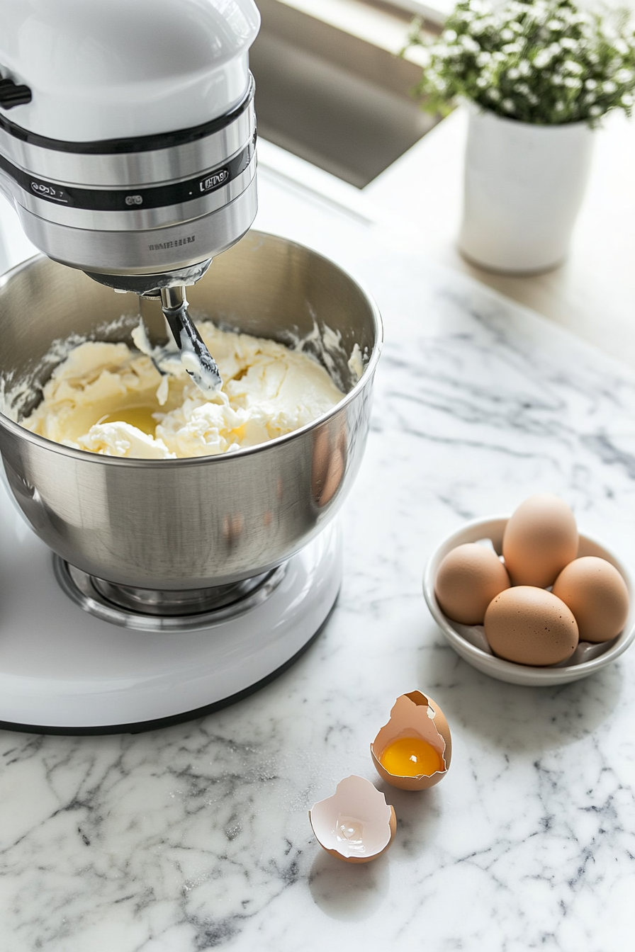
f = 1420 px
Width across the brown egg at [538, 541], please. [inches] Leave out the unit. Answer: 1.6
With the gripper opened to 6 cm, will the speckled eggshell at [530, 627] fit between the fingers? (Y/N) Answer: Y.
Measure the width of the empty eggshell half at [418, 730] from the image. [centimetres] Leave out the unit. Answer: 3.8
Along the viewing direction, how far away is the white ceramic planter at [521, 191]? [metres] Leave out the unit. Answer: 1.027
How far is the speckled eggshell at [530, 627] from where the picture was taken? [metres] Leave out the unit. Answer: 0.739
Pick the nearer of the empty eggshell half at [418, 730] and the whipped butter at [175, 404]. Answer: empty eggshell half
